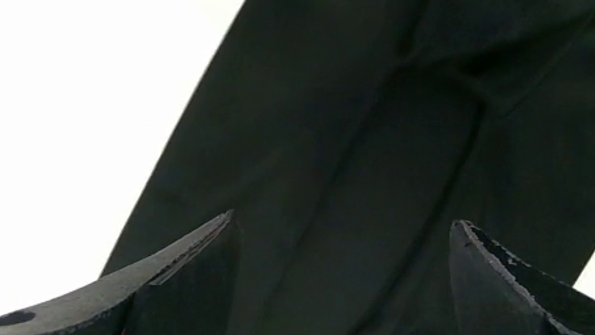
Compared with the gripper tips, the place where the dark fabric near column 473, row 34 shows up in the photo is higher.
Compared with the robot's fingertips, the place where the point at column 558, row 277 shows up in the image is lower.
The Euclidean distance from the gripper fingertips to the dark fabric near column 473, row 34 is 0.18 metres.
